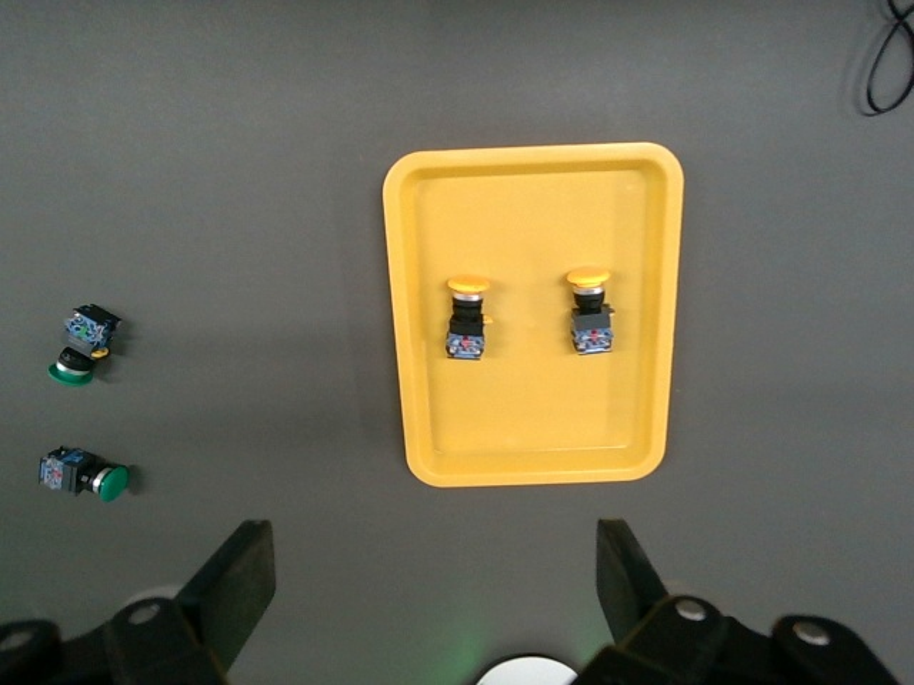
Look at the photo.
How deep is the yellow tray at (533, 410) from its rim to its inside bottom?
2.9 centimeters.
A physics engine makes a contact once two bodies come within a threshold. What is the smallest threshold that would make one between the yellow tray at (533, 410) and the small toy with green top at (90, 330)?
28.1 centimeters.
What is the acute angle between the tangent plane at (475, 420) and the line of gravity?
89°.
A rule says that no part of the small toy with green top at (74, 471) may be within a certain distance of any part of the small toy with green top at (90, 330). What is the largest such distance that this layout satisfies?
8.7 centimeters.
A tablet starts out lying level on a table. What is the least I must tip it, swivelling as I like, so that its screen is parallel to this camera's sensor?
18°.
